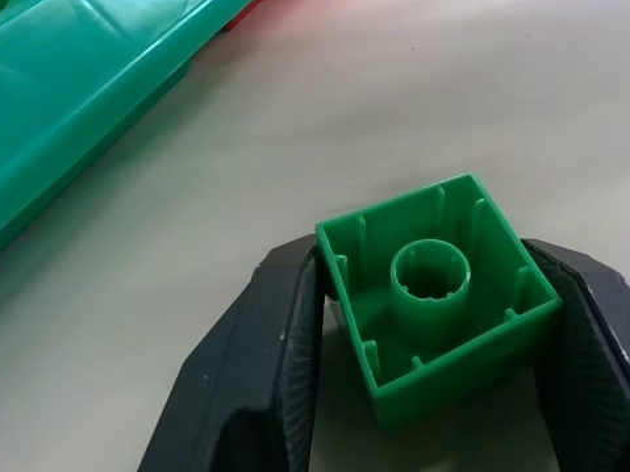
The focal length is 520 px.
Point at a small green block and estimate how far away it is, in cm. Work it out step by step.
Location: (450, 308)
Edges: (410, 192), (479, 391)
Span in the image = √((479 - 410)² + (391 - 192)²) = 211 px
Actual span ≈ 3.6 cm
Distance from the camera = focal length · actual span / span in the image = 520 · 3.6 / 211 = 8.9 cm
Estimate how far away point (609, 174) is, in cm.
12.2
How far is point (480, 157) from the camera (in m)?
0.127
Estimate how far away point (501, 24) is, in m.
0.170
